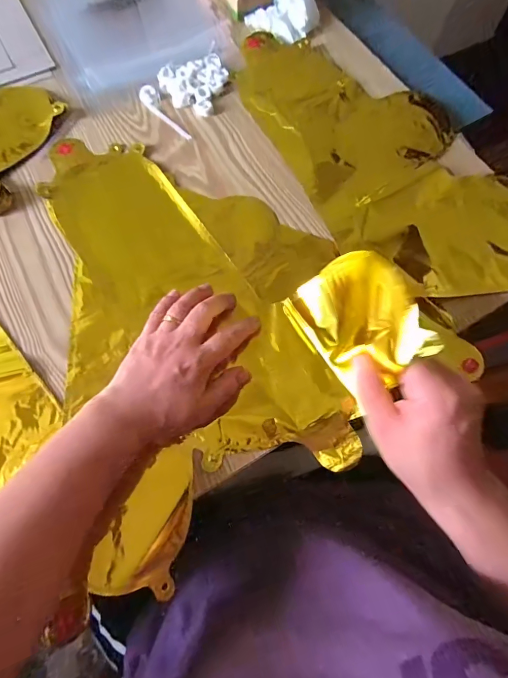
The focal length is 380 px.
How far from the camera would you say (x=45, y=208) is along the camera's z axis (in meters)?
0.399

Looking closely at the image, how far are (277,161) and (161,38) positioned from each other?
10.31 inches

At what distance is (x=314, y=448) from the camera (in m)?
0.330

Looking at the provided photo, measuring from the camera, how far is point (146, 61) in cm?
48.7

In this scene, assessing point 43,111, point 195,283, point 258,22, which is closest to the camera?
point 195,283

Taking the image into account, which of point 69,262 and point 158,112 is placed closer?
point 69,262

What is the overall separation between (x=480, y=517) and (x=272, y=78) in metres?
0.503

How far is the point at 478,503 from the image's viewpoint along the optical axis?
10.40 inches

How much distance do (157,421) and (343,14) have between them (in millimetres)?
614

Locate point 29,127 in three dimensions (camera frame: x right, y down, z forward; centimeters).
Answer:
(-26.0, -24.5, 42.7)

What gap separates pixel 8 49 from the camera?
1.551ft

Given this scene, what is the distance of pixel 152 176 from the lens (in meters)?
0.413

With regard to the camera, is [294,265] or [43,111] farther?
[43,111]

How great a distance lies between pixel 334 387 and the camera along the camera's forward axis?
337mm

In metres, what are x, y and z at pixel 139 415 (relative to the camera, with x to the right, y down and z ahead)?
(-0.088, 0.059, 0.295)

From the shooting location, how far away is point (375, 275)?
28.7cm

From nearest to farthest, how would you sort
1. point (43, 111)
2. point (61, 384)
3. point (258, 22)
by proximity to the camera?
point (61, 384) → point (43, 111) → point (258, 22)

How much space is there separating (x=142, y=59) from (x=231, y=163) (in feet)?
0.701

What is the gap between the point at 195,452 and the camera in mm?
330

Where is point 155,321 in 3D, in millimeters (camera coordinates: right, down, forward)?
(-89, -15, 345)

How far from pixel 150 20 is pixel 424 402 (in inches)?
23.62

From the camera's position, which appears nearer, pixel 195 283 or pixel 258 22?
pixel 195 283

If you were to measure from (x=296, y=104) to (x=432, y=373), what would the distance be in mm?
375
